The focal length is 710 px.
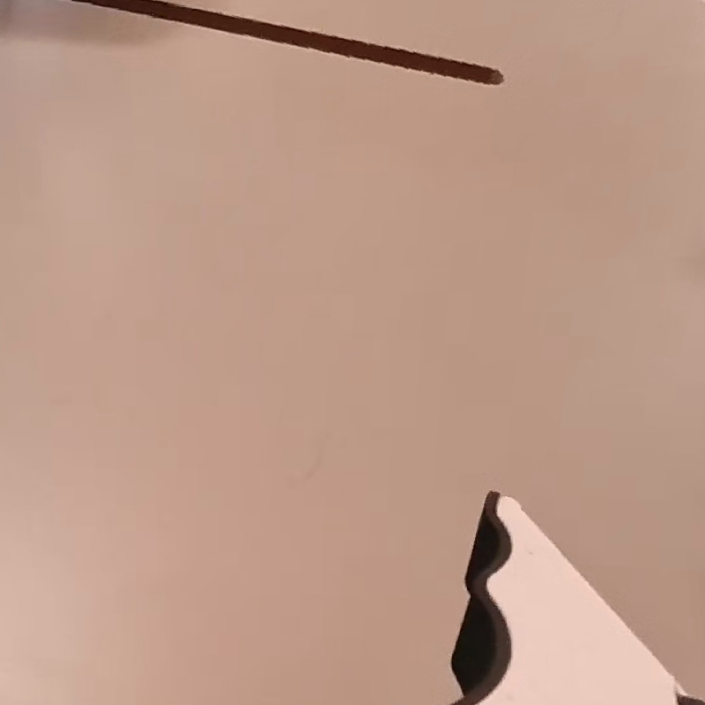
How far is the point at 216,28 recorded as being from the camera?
47.8 cm

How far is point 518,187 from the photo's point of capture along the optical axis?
43.2cm

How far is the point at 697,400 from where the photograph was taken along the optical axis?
349 millimetres

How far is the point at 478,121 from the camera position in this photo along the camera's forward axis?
1.536 feet

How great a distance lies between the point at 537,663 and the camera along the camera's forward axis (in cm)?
8.8

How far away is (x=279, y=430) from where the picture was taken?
10.81 inches

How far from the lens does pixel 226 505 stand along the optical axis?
0.799 feet

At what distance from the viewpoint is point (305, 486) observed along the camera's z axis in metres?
0.259

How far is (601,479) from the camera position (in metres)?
0.302
